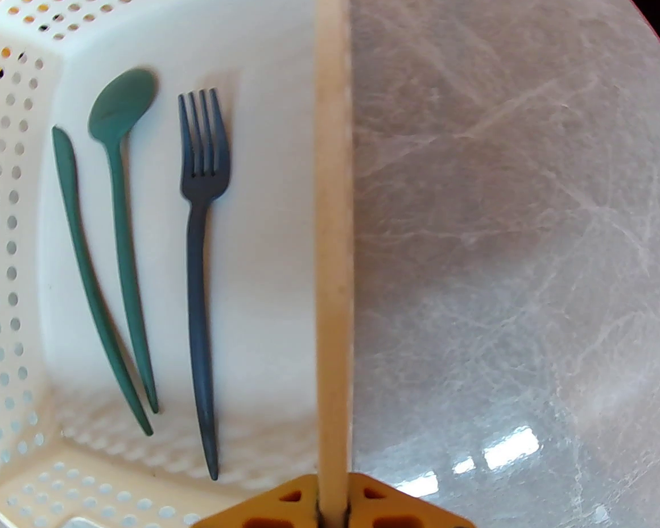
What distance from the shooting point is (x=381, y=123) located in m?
0.15

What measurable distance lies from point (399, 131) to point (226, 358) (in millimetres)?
119

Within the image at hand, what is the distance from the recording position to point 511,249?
0.14m

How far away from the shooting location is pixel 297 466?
0.15 metres

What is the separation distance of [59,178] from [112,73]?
0.218 feet

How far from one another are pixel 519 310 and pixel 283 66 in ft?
0.47

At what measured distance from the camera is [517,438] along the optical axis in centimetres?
13.8

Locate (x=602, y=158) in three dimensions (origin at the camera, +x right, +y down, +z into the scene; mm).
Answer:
(120, -49, 130)

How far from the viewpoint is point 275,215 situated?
0.15 meters

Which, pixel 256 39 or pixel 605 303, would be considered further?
pixel 256 39

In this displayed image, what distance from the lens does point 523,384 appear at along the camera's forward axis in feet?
0.45

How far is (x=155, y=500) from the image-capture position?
0.494 feet

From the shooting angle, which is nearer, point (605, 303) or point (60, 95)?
point (605, 303)

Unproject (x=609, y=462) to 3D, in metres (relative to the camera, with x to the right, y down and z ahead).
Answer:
(0.141, 0.096, 0.128)

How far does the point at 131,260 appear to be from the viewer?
164 millimetres

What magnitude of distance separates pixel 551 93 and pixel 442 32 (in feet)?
0.18
